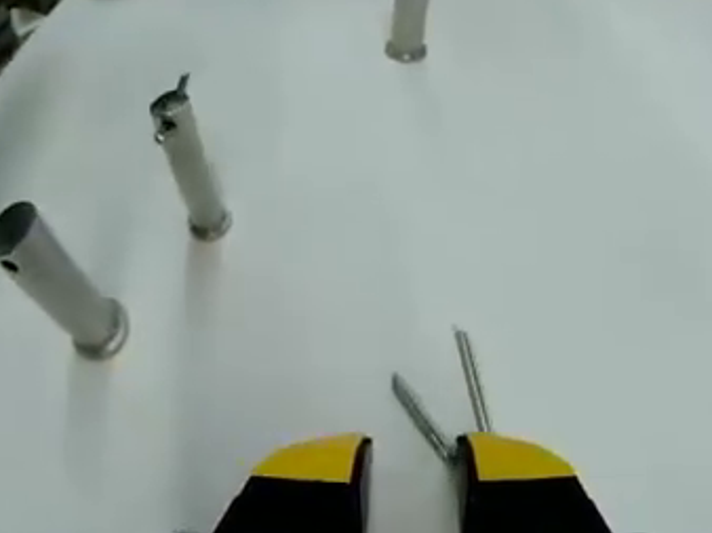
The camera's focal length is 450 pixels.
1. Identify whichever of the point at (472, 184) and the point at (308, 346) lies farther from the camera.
point at (472, 184)
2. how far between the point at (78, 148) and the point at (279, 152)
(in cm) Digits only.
12.1
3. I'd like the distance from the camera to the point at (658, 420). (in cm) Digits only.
13.2
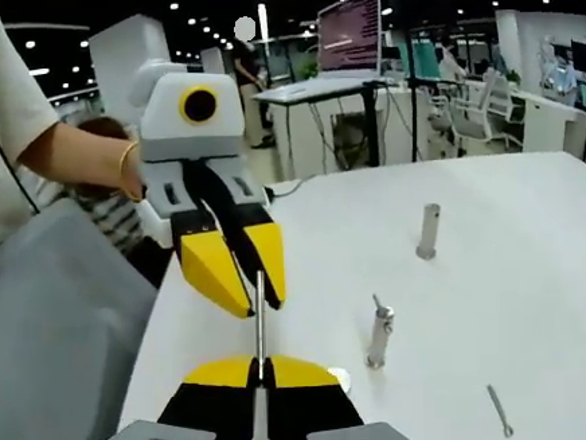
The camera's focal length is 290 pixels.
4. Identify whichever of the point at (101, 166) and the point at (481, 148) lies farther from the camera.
point at (481, 148)
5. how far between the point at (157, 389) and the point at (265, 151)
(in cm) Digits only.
360.5
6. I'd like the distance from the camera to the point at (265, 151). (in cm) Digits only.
364.2
